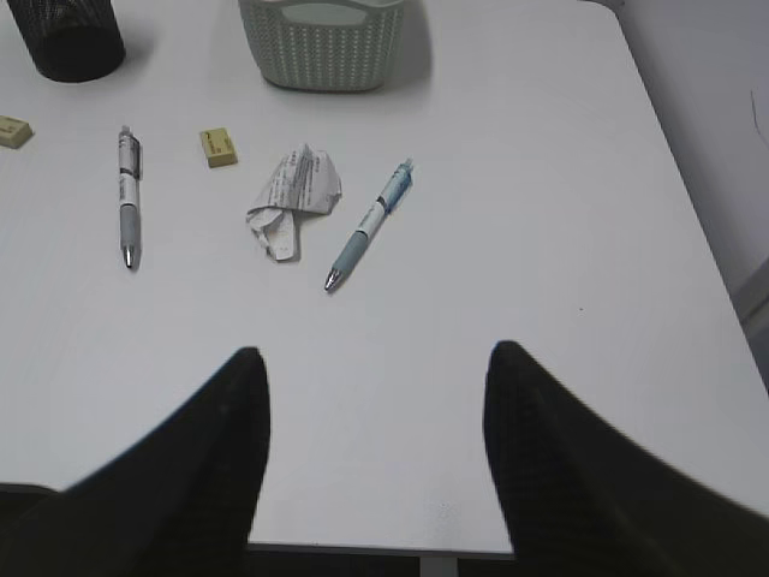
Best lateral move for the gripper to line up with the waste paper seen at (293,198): left.
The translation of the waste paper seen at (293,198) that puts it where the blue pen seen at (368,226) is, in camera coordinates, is 5.3 cm right, 1.9 cm down and 0.8 cm forward.
